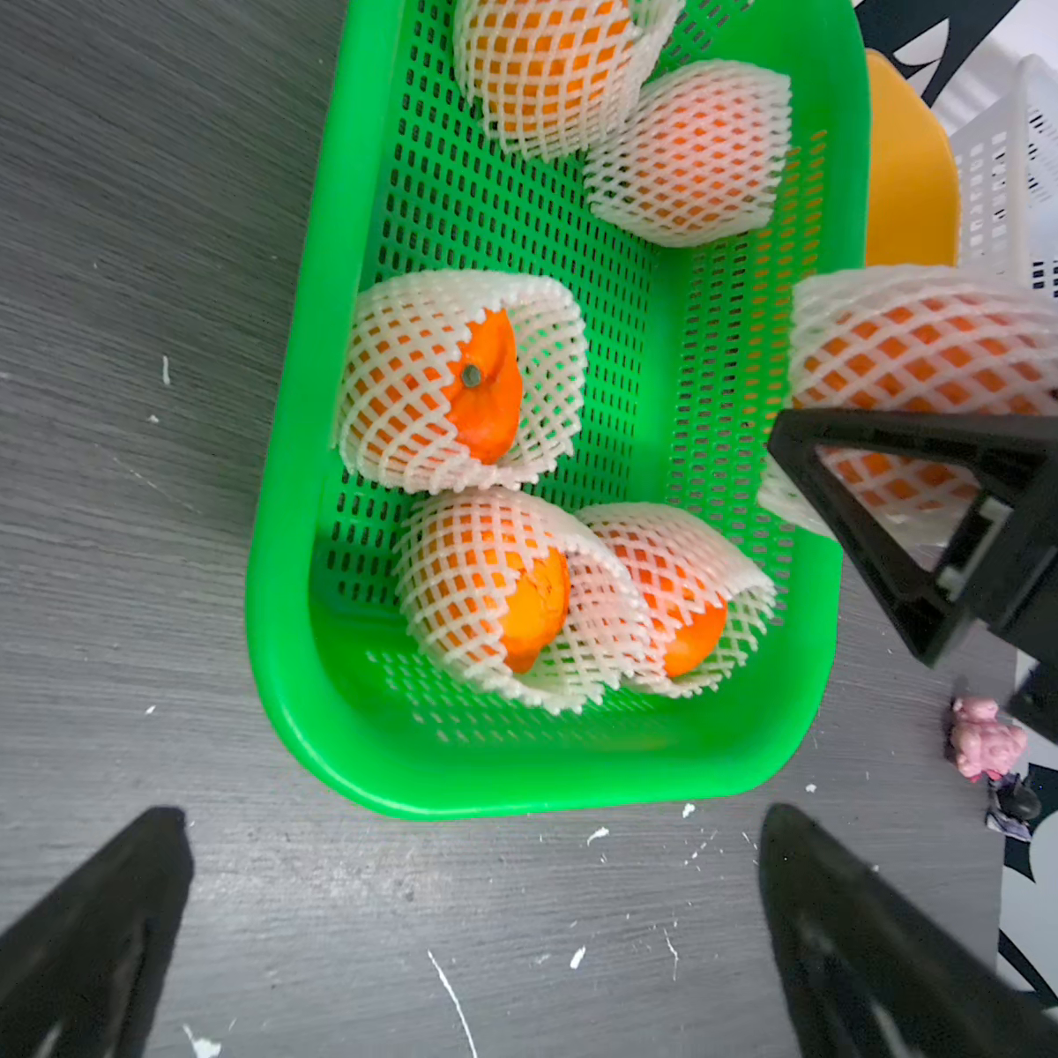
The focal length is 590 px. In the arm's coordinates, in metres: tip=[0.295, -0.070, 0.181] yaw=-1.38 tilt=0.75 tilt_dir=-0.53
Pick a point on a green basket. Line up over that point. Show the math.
Green basket: pixel (421, 747)
Where the gripper would land: (324, 736)
Gap right in the picture: about 0.032 m
Gap up in the picture: about -0.009 m
Picture right, in the arm's axes = (cos(yaw), sin(yaw)) = (cos(-1.38), sin(-1.38)) = (0.190, -0.982)
Picture up, in the arm's axes = (-sin(yaw), cos(yaw)) = (0.982, 0.190)
Move = gap right * picture right + gap up * picture up = 0.032 * (0.190, -0.982) + (-0.009) * (0.982, 0.190) = (-0.003, -0.033) m
Target = tip + move = (0.295, -0.070) + (-0.003, -0.033) = (0.292, -0.103) m
Length of the move = sqrt((-0.003)^2 + (-0.033)^2) = 0.033 m
Lined up before the move (within 0.02 m)? 0.033 >= 0.02, so no
